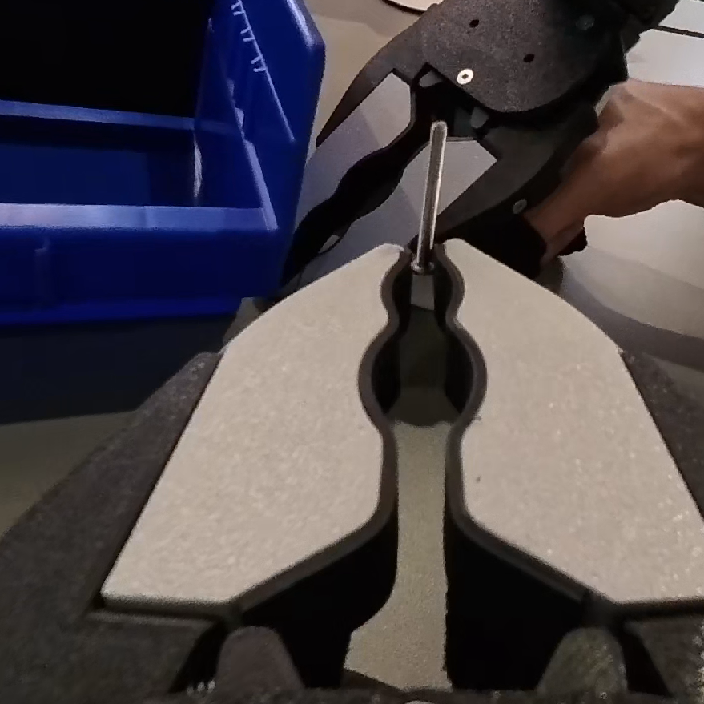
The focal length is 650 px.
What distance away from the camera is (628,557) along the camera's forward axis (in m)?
0.066

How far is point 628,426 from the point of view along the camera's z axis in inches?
3.14

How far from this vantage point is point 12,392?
0.660ft

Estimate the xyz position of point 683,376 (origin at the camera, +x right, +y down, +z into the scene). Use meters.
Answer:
(0.142, 0.009, 0.261)

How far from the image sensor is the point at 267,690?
0.196ft

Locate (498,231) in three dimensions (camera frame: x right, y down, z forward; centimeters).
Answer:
(5.1, -4.3, 21.4)

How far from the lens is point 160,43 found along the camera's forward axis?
0.935ft

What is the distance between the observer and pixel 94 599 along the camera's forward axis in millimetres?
69

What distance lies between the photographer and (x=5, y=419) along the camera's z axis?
19.5 cm

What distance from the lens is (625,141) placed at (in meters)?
0.225

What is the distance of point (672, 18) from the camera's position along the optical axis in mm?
723
